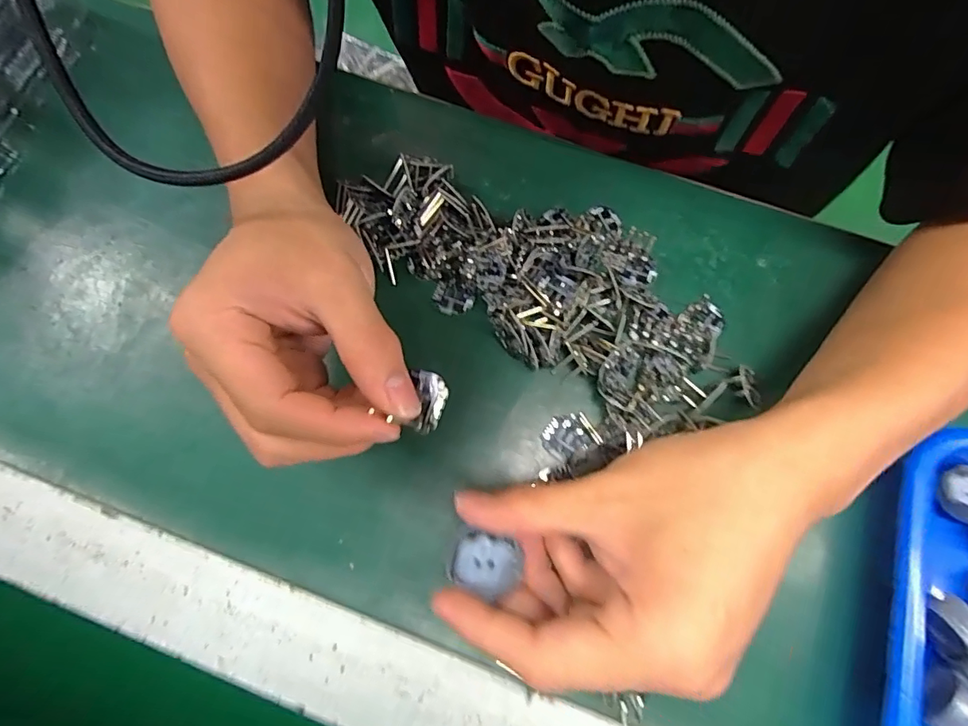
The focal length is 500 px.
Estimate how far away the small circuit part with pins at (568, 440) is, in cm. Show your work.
Edges: (543, 448), (592, 423)
Real size: about 2.9 cm
Size in the image = sqrt((592 - 543)^2 + (448 - 423)^2) = 55 px
Depth = focal length * real size / size in the image = 500 * 2.9 / 55 = 26.4 cm
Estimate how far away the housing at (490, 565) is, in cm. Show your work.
Edges: (452, 555), (521, 578)
Real size: about 2.8 cm
Size in the image = sqrt((521 - 452)^2 + (578 - 555)^2) = 73 px
Depth = focal length * real size / size in the image = 500 * 2.8 / 73 = 19.2 cm
